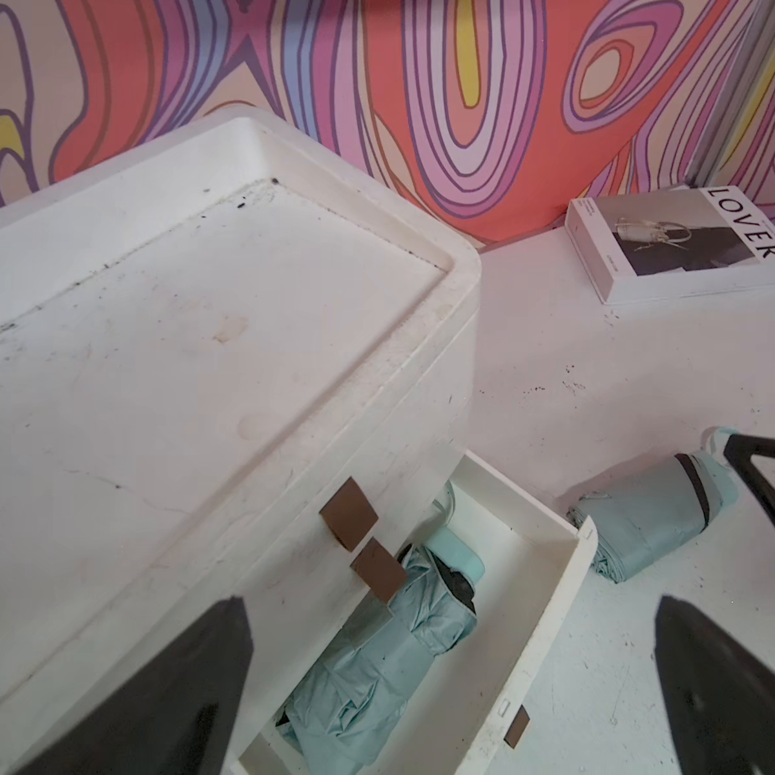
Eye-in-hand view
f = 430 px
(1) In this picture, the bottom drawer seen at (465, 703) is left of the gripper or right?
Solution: right
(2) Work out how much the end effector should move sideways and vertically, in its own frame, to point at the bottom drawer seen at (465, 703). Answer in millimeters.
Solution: 12 to the right and 258 down
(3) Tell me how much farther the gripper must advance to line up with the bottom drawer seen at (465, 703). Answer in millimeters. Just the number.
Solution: 123
